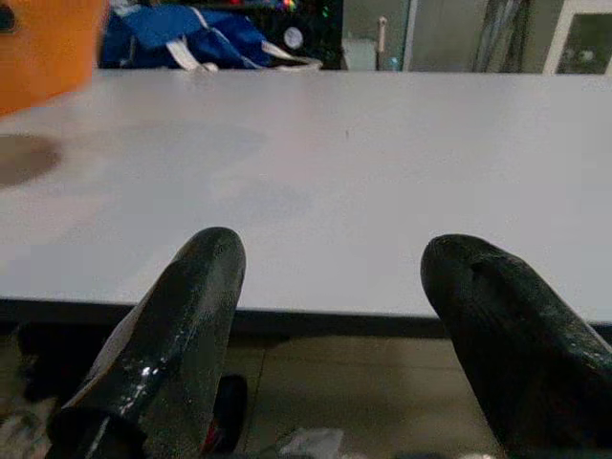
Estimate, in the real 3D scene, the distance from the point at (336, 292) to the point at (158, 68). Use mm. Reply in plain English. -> The distance is about 845 mm.
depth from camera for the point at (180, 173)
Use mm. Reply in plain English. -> Maybe 324 mm.
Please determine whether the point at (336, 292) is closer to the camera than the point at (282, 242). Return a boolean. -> True
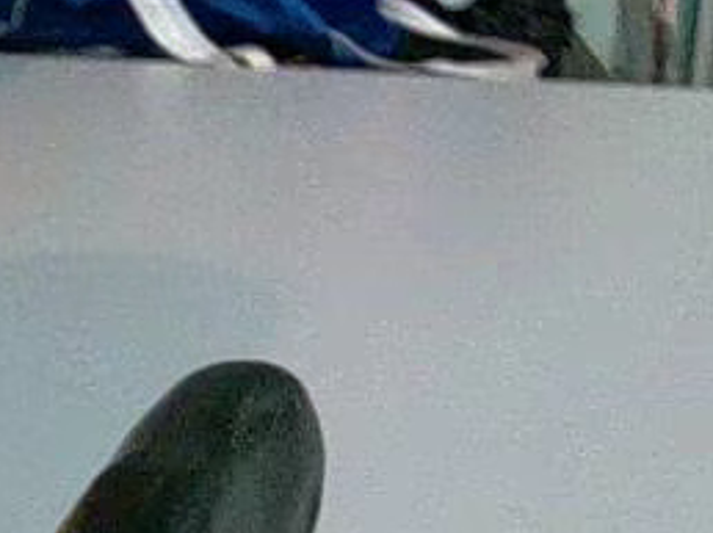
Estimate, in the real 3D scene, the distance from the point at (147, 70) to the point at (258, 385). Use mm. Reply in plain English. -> The distance is about 768 mm.
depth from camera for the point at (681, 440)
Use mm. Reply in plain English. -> Maybe 335 mm.
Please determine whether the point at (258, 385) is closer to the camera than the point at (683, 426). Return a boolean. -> True
